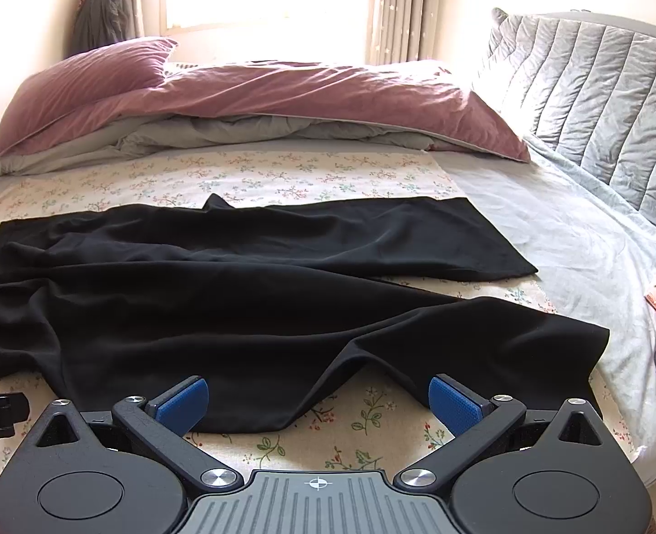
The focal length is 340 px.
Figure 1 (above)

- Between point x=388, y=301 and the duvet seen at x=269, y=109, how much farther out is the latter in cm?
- around 42.1 centimetres
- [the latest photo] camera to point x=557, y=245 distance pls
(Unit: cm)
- around 52.4 centimetres
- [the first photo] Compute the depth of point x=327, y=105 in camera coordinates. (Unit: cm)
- around 77.4 centimetres
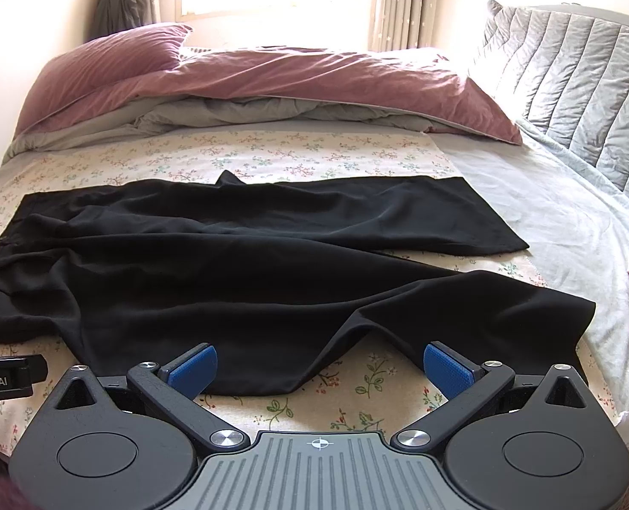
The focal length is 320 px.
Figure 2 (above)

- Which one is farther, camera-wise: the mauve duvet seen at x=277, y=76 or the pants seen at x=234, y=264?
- the mauve duvet
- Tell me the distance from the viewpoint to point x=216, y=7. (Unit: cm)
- around 188.3 centimetres
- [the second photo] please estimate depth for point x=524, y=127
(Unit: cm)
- around 96.2 centimetres
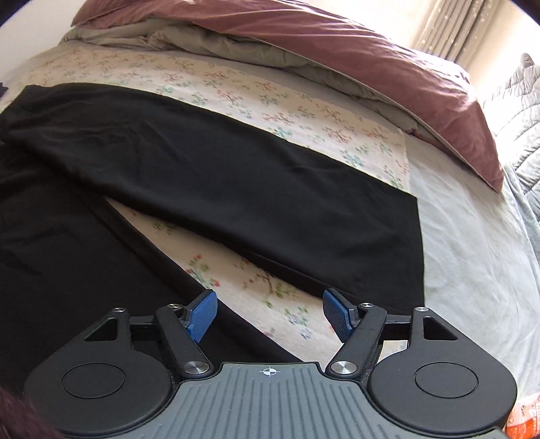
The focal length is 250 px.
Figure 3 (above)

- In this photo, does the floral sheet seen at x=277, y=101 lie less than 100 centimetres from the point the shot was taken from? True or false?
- true
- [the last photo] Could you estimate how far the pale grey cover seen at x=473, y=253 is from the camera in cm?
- around 34.6 centimetres
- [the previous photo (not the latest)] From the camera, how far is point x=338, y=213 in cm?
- around 45.7 centimetres
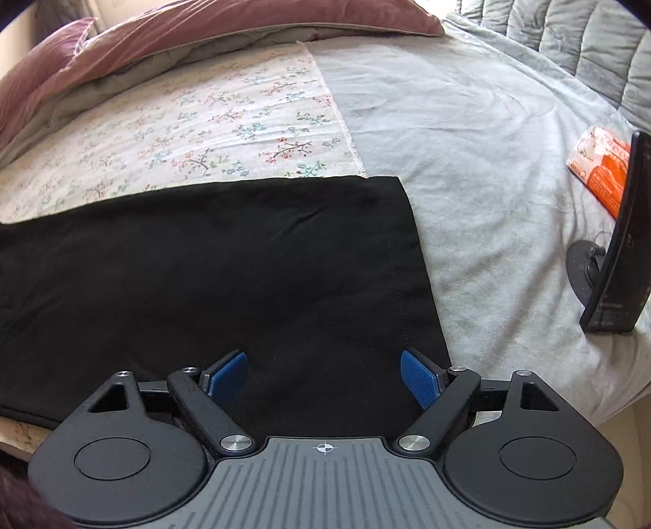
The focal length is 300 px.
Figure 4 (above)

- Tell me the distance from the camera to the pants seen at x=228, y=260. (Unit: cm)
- around 22.8 centimetres
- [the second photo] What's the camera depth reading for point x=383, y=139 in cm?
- around 73.4 centimetres
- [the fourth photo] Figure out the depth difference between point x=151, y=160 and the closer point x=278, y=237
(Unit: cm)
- around 9.3 centimetres
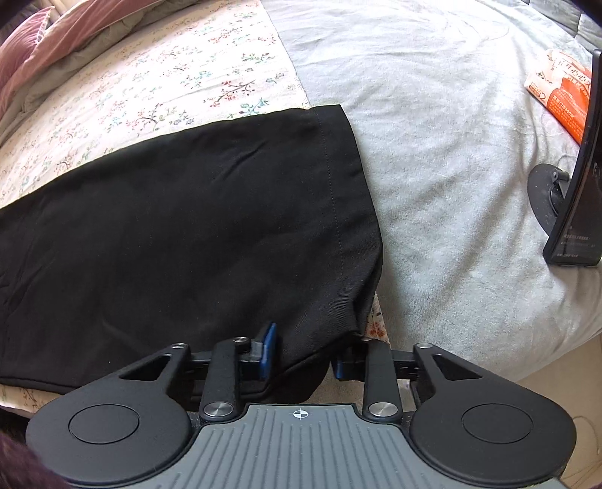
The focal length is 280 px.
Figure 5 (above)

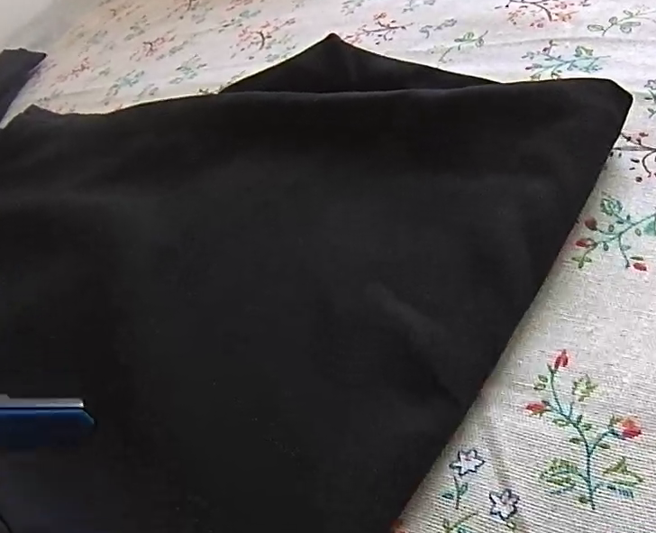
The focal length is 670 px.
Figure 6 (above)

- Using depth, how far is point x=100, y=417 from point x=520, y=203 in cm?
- around 18.3 centimetres
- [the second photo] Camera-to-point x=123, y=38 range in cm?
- around 70.8 centimetres
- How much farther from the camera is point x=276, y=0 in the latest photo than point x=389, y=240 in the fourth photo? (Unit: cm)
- 33.2 centimetres
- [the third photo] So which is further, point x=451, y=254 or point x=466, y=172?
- point x=466, y=172
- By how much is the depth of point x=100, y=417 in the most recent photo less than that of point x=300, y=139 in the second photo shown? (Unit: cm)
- 45.5 centimetres
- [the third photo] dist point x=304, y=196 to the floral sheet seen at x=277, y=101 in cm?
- around 26.6 centimetres
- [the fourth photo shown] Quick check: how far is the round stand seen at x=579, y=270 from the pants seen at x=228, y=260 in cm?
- around 31.0 centimetres
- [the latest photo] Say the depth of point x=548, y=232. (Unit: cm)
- around 22.5 centimetres
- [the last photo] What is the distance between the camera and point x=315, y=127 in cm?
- around 31.6 centimetres
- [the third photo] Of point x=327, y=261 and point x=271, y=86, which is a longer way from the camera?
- point x=271, y=86
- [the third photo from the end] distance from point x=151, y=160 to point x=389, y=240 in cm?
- around 32.6 centimetres
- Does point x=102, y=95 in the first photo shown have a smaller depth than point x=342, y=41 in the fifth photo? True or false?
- false
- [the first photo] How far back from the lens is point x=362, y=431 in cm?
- around 24.4 centimetres
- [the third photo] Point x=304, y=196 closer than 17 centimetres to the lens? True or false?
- false
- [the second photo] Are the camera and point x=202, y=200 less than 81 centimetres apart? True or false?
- true
